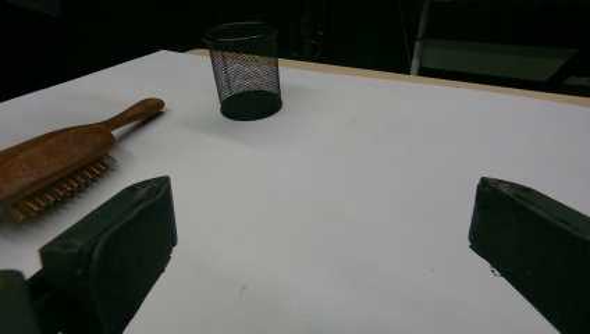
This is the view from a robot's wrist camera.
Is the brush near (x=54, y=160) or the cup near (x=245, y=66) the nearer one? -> The nearer one is the brush.
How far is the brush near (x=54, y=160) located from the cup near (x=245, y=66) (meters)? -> Best guess: 0.201 m.
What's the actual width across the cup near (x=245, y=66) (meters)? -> Roughly 0.076 m.
